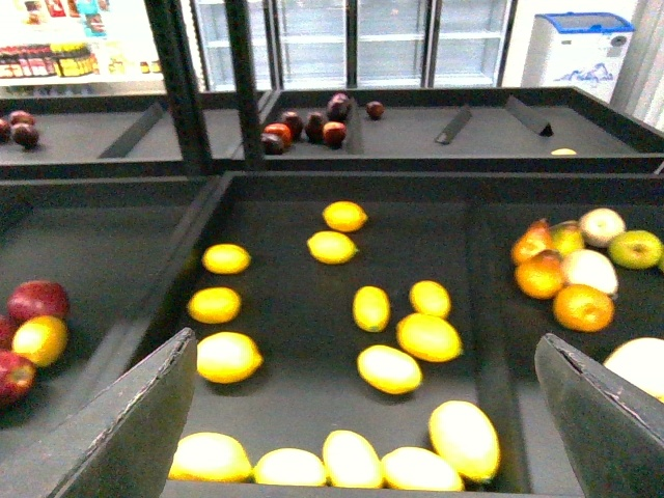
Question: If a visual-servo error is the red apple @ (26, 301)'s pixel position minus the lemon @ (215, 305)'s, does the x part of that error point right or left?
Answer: Left

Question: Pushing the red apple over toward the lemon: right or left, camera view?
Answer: Right

